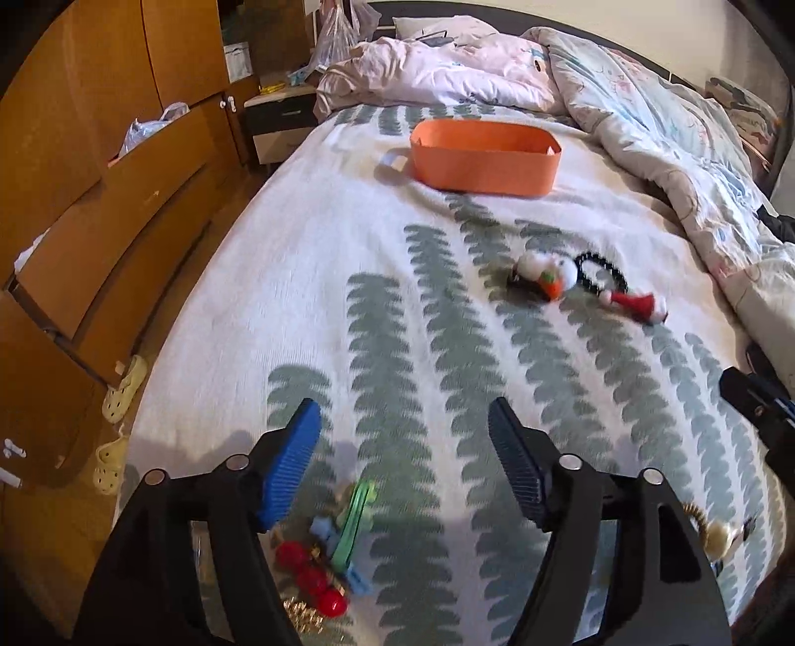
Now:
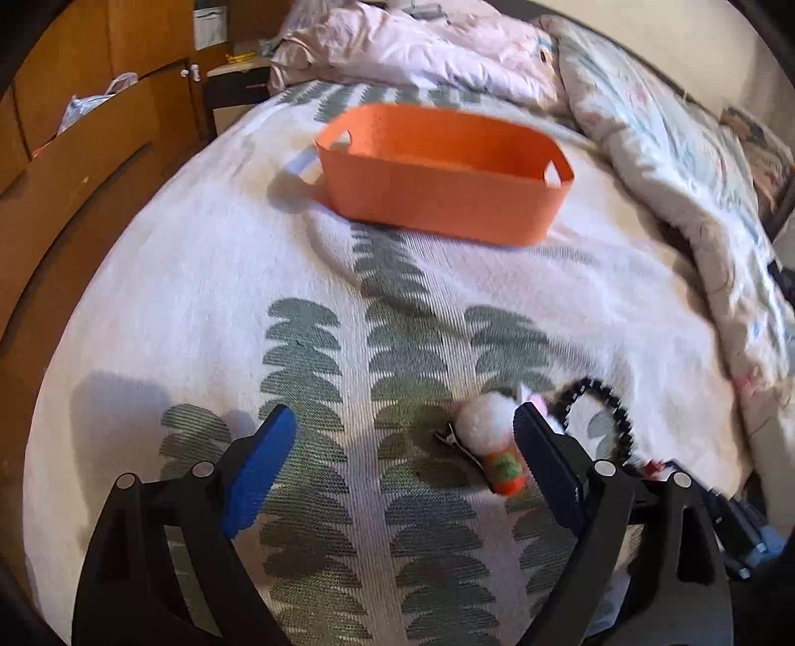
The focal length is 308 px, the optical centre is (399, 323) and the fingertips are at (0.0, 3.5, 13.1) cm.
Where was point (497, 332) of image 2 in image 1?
[532, 228]
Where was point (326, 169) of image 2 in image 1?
[414, 158]
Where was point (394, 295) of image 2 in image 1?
[476, 216]
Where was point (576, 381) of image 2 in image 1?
[582, 253]
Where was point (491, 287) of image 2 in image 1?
[525, 214]
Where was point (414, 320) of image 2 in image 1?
[488, 228]
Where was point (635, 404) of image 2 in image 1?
[626, 270]
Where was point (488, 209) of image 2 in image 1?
[516, 174]
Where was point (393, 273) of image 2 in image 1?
[472, 207]
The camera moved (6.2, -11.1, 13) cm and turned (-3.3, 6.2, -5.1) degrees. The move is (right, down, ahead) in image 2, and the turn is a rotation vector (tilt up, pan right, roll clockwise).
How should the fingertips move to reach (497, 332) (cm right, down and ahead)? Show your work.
Same point in image 1: (532, 228)
Lens distortion: too large to triangulate
Depth ≈ 17.0 cm
Right of the camera ≈ 5.6 cm
Down from the camera ≈ 0.5 cm
From the fingertips = (right, down, depth) - fingertips = (5.6, 0.5, 17.0) - (0.0, 3.5, 13.1) = (5.6, -3.0, 3.9) cm
Would the fingertips close on that exact spot? no
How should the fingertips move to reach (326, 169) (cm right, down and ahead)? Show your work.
Same point in image 1: (414, 158)
Lens distortion: too large to triangulate
Depth ≈ 20.4 cm
Right of the camera ≈ -5.4 cm
Down from the camera ≈ -11.5 cm
From the fingertips = (right, down, depth) - fingertips = (-5.4, -11.5, 20.4) - (0.0, 3.5, 13.1) = (-5.4, -15.0, 7.3) cm
Would the fingertips close on that exact spot? no
